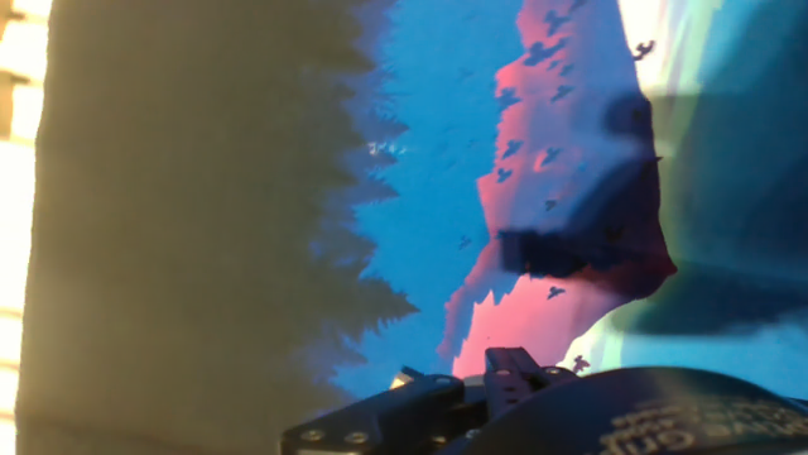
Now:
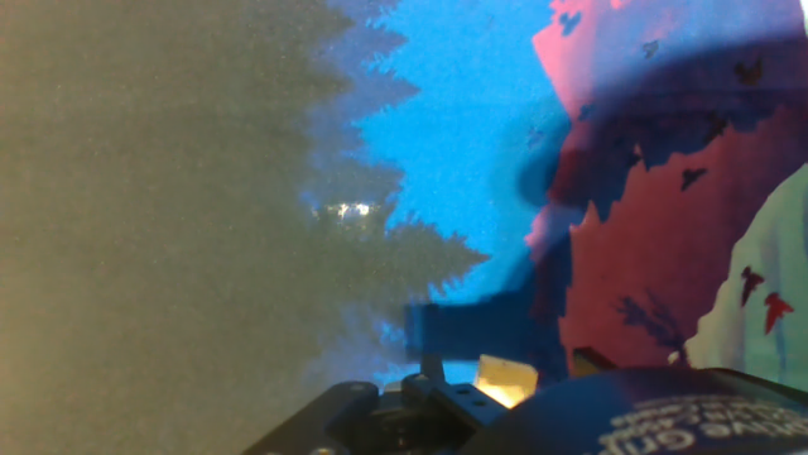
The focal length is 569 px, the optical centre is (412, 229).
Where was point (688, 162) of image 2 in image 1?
[555, 282]
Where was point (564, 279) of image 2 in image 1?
[463, 335]
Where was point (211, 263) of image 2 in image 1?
[245, 272]
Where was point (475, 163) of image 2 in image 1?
[423, 250]
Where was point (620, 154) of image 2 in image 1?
[516, 266]
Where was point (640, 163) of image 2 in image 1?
[526, 275]
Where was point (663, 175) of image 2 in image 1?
[538, 286]
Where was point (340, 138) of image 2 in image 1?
[341, 214]
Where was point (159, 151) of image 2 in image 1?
[227, 196]
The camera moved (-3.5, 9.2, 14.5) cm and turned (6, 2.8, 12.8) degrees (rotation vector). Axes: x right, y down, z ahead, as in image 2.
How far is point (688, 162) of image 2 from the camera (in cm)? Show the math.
In image 1: (555, 282)
Lens distortion: small
With the camera's turn undone = (555, 282) rotated by (-6, -2.8, -12.8) degrees = (542, 311)
Shift in y = 311 − 162 = 149 px
Pixels from centre = 311 − 229 = 82 px
Depth = (focal length × move down − pixels from centre × move ahead) / shift = (569 × 9.2 − 82 × 14.5) / 149 = (5234.8 − 1189) / 149 = 4045.8 / 149 = 27.2 cm
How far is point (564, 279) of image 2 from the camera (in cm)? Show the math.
In image 1: (463, 335)
Lens distortion: small
With the camera's turn undone = (463, 335) rotated by (-6, -2.8, -12.8) degrees = (466, 386)
Shift in y = 386 − 279 = 107 px
Pixels from centre = 386 − 229 = 157 px
Depth = (focal length × move down − pixels from centre × move ahead) / shift = (569 × 9.2 − 157 × 14.5) / 107 = (5234.8 − 2276.5) / 107 = 2958.3 / 107 = 27.6 cm
